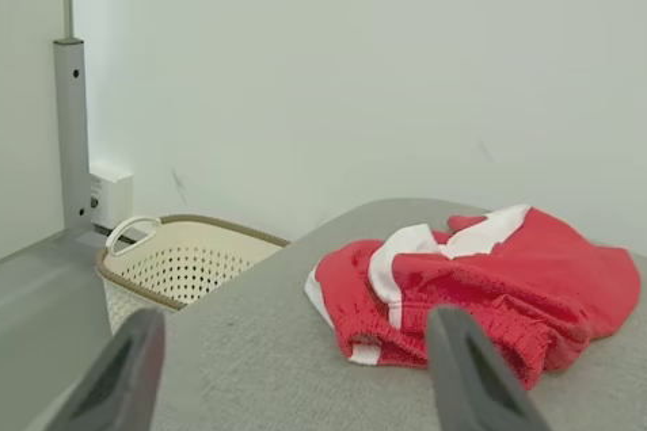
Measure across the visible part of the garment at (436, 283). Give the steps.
True span ≈ 20.2 cm
Edges: (316, 266), (630, 311)
Span in the image = √((630 - 316)² + (311 - 266)²) = 317 px
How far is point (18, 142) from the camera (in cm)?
93.3
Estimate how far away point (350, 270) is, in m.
0.395
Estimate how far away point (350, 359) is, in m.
0.365
